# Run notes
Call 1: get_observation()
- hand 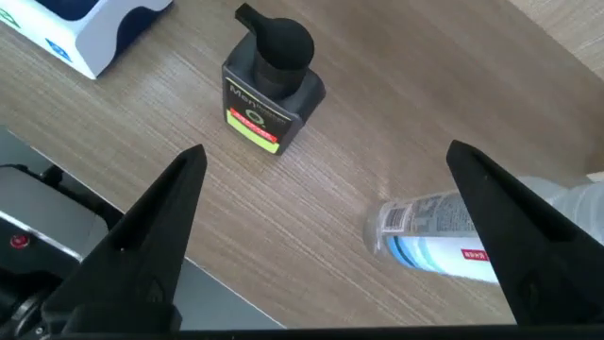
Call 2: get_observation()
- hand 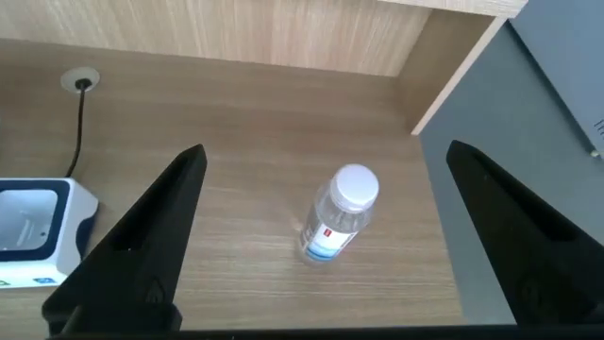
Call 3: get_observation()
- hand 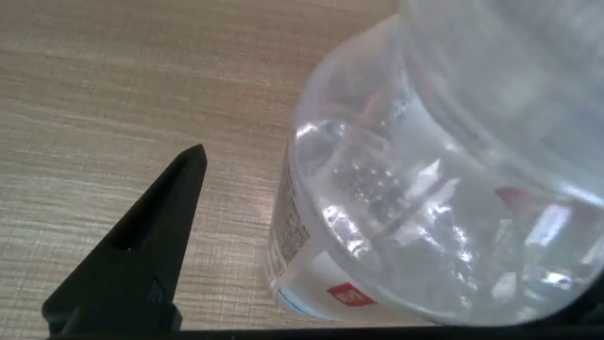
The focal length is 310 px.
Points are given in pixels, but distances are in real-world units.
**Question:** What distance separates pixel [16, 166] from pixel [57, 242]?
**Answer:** 5.9 centimeters.

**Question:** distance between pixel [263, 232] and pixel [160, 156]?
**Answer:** 8.8 centimeters.

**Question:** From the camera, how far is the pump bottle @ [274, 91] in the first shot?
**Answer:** 18.8 centimeters.

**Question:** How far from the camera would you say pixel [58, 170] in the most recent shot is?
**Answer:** 19.5 centimeters.

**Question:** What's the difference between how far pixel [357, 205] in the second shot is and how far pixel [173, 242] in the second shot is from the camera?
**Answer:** 18.5 centimeters.

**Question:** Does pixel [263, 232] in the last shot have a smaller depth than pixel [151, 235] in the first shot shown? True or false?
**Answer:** False.

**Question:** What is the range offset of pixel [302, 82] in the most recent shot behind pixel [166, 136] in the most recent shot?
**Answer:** 4.1 centimeters.

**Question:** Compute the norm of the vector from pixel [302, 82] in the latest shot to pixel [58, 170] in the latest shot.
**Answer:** 18.4 centimeters.

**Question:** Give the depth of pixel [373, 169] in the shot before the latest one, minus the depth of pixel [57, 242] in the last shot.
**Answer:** 34.1 centimeters.

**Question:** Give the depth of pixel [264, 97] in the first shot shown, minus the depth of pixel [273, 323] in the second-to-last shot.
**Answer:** -18.2 centimeters.

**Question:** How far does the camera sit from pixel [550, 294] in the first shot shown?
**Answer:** 7.1 centimeters.

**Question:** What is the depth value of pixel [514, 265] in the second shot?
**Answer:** 8.4 centimeters.

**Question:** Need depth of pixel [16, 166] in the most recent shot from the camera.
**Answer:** 19.2 centimeters.

